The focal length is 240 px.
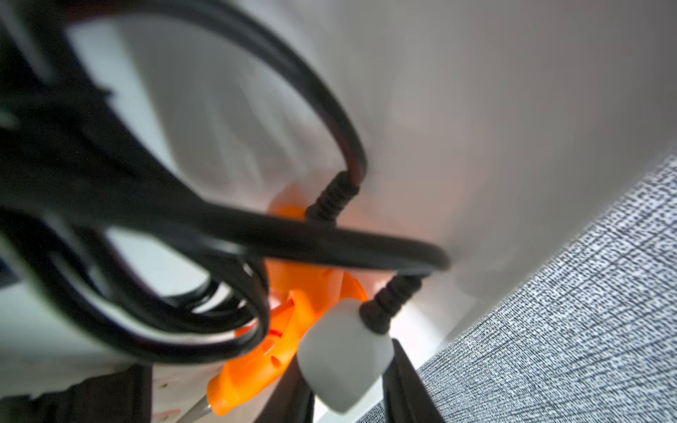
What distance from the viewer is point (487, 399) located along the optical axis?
1.115 ft

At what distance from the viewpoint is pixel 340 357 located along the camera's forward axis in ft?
0.211

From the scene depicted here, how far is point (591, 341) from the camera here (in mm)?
213

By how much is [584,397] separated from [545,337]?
6.0 centimetres

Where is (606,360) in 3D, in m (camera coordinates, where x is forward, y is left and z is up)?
(0.209, -0.231, -0.120)

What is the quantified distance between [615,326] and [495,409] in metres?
0.220

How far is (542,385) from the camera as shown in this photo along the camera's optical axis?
265 millimetres

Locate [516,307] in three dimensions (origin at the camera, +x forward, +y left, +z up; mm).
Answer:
(256, -185, -93)

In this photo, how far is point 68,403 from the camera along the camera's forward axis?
7.8cm

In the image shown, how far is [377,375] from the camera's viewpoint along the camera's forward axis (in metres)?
0.065

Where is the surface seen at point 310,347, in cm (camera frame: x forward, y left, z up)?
(6.6, 1.0, -3.4)

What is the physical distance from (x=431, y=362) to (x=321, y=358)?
43.4 cm

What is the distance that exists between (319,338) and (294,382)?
15 mm

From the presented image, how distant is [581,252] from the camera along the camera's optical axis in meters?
0.195

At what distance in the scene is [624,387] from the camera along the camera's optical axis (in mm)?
204

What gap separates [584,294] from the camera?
204mm
